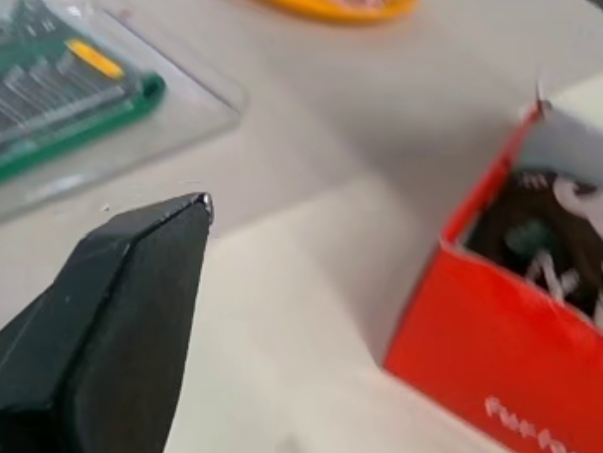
Camera-to-pixel (x=339, y=230) range in mm? No need to be exact. Tell me briefly.
Seen from the camera, pixel (x=339, y=230) lies at a depth of 362 millimeters.
Looking from the camera, how much further away is pixel (x=565, y=216) than pixel (x=463, y=360) in mm? No need to be exact. Tell me briefly.
Relative to pixel (x=463, y=360), pixel (x=565, y=216) is further back by 45 millimeters.
Find the depth of pixel (x=348, y=327). Use mm. No need to be exact. Tell me briefly.
From the viewpoint of this photo, pixel (x=348, y=327) is 318 millimeters away.
